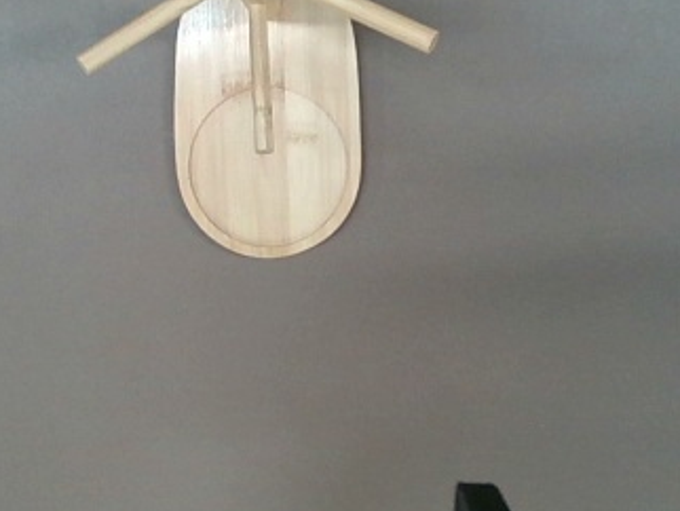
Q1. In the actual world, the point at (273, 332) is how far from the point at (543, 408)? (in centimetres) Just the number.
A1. 22.3

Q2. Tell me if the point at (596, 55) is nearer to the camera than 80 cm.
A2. yes

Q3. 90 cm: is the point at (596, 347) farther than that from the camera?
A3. no

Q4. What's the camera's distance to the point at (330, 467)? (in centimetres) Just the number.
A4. 67.0

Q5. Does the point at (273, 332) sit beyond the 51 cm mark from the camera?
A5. yes

